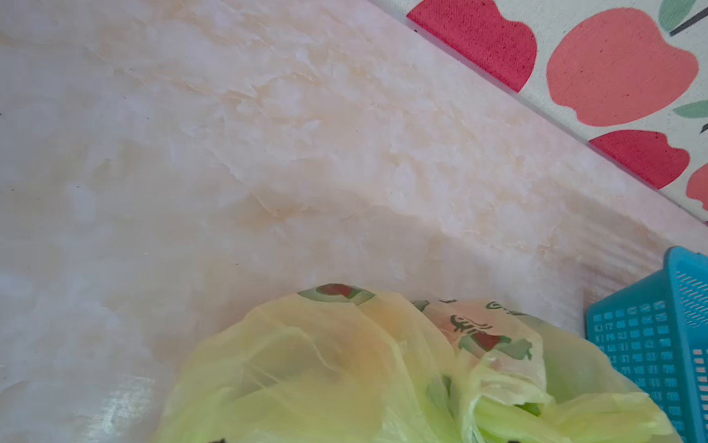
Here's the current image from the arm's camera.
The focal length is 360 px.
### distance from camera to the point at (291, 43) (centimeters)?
~34 cm

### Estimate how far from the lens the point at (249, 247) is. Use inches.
~10 in

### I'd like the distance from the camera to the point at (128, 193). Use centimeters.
~24 cm

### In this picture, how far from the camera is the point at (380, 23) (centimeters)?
~40 cm

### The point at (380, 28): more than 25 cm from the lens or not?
yes

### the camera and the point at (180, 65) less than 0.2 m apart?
no

